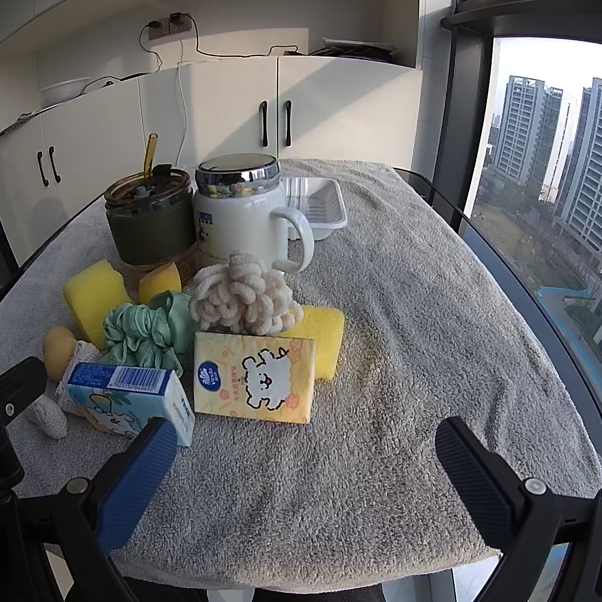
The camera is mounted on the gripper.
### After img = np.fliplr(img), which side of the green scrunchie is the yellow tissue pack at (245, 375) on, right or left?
Left.

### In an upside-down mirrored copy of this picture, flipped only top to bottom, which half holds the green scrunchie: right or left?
Left.

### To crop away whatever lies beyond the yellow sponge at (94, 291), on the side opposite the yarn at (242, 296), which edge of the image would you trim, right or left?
Left.

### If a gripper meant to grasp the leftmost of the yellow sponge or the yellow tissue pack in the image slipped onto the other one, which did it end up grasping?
The yellow tissue pack.

